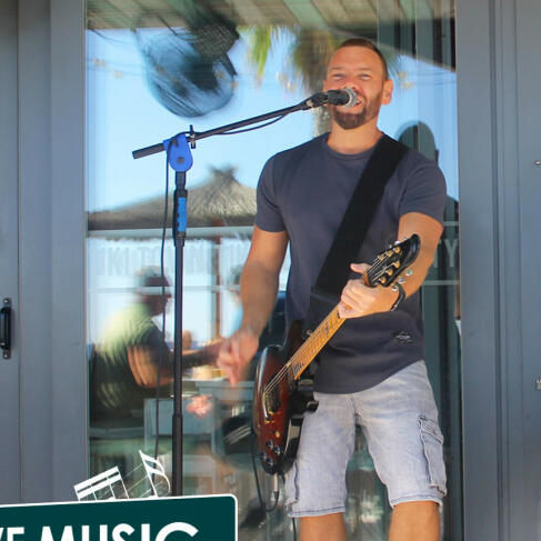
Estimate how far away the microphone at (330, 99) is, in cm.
281.1
